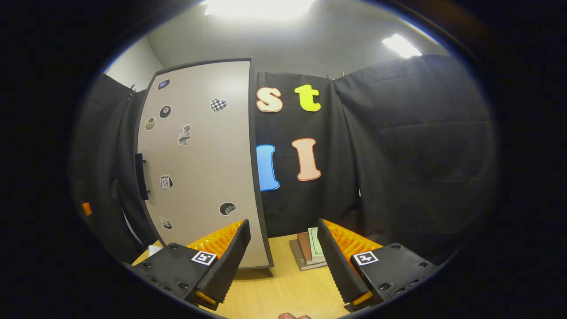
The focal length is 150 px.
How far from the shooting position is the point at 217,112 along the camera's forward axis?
344 mm

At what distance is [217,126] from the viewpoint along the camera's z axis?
0.348 metres

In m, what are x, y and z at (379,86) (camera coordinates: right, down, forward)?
(0.537, -0.489, 0.541)

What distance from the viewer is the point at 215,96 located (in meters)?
0.338

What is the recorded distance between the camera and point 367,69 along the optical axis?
1.877 ft

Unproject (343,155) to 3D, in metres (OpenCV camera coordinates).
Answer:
(0.384, -0.053, 0.860)

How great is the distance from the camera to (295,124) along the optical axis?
97.2 centimetres

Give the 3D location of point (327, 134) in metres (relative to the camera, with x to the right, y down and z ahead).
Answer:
(0.308, -0.234, 0.954)

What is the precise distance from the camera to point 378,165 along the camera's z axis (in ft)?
2.118

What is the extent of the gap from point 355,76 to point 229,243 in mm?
1052

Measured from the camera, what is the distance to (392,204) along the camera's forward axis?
1.844 feet

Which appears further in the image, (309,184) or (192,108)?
(309,184)

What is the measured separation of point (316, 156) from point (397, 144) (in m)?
0.562

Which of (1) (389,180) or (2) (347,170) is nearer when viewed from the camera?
(1) (389,180)

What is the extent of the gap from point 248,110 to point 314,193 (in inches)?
33.26

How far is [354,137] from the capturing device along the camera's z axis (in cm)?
76.3

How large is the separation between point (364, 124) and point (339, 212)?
0.664 meters

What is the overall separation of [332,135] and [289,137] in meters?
0.300

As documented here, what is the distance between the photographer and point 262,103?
895mm

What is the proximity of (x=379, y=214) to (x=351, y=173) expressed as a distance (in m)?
0.343

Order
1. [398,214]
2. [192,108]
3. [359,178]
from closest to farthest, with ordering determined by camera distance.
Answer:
1. [192,108]
2. [398,214]
3. [359,178]

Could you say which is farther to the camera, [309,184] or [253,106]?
[309,184]

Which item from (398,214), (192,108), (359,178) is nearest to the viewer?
(192,108)
